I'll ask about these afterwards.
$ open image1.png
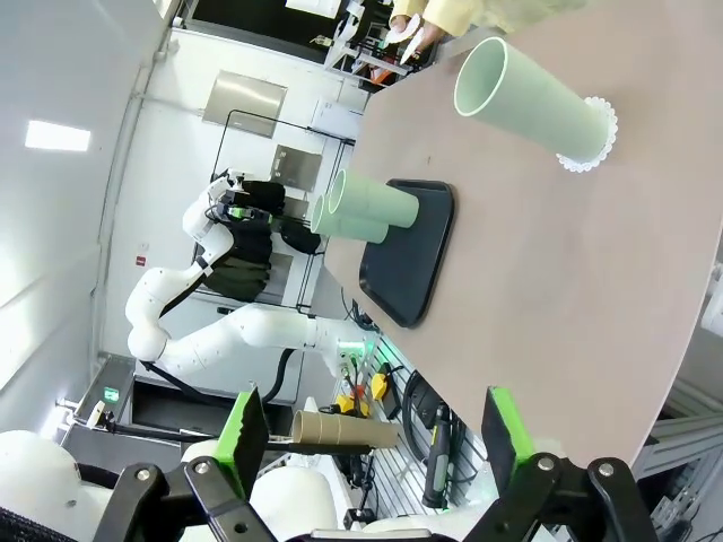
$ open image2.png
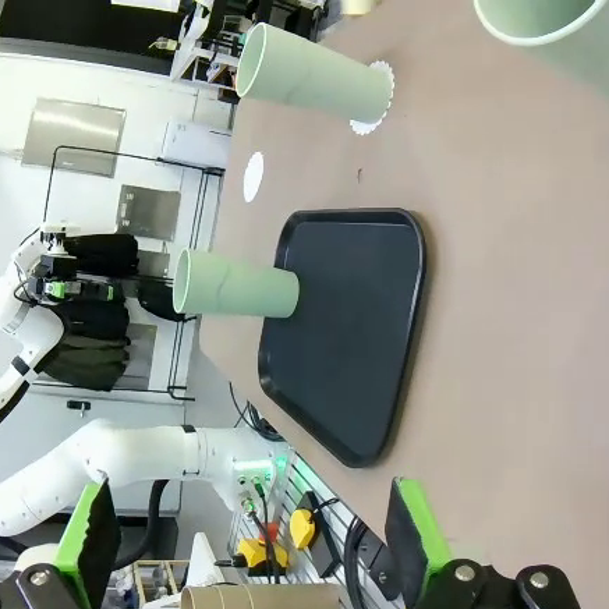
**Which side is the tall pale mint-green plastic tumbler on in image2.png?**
Left

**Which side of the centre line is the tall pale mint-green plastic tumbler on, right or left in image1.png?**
Right

